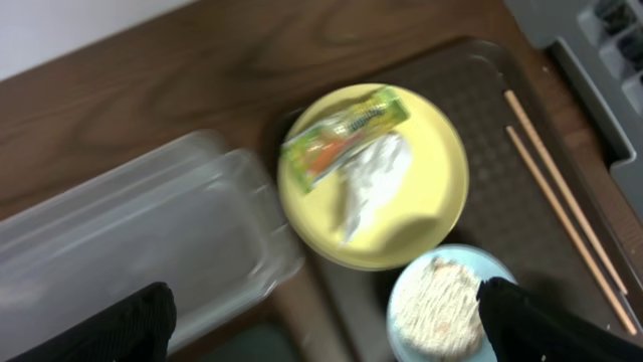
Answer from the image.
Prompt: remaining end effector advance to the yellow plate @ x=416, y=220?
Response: 21.3 centimeters

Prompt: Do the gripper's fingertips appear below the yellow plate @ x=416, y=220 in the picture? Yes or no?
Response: yes

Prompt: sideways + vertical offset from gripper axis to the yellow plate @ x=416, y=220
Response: 9.5 centimeters right, then 11.1 centimeters down

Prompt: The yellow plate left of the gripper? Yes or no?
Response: no

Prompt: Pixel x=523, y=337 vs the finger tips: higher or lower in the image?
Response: lower

